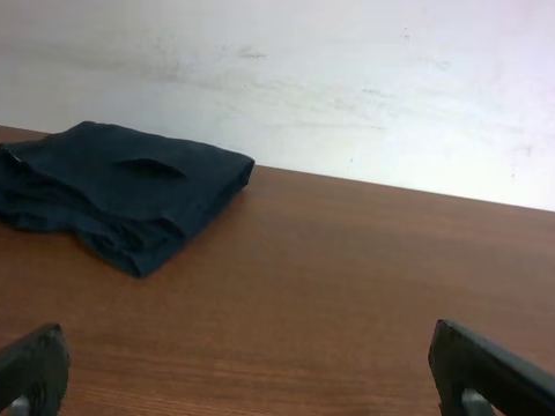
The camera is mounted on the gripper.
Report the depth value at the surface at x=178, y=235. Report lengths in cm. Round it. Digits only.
38

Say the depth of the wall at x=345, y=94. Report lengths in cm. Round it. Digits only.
57

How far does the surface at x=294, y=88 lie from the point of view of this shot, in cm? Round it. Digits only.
57

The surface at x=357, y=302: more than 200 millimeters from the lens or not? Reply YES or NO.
YES.

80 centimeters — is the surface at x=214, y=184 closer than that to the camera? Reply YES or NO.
YES.

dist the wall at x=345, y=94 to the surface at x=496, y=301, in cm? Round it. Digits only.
34

